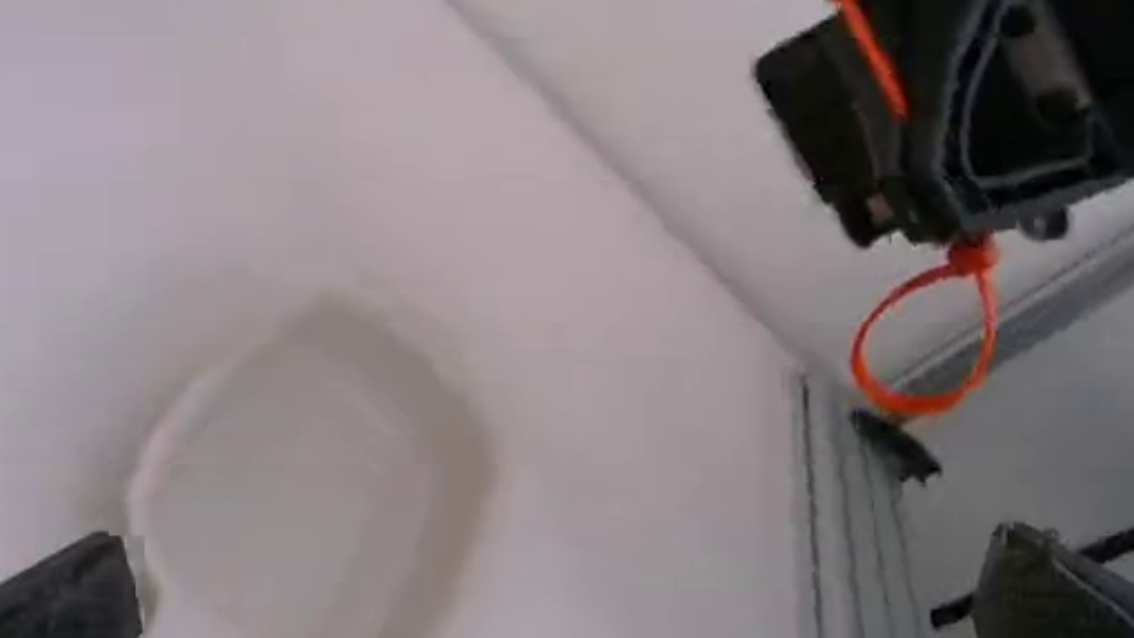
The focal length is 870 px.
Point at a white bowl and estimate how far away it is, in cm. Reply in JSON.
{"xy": [316, 519], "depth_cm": 38.6}
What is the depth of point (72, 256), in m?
0.383
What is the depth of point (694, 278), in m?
0.915
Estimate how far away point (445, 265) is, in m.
0.592
